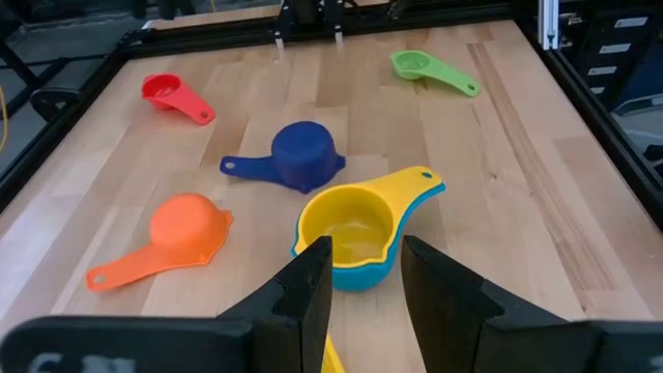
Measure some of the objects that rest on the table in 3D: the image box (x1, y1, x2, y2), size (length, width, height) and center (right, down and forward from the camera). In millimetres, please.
1. orange measuring cup: [86, 194, 233, 291], [141, 57, 40], [-172, 55, 331] mm
2. dark blue measuring cup: [220, 121, 345, 194], [143, 59, 47], [-60, -26, 377] mm

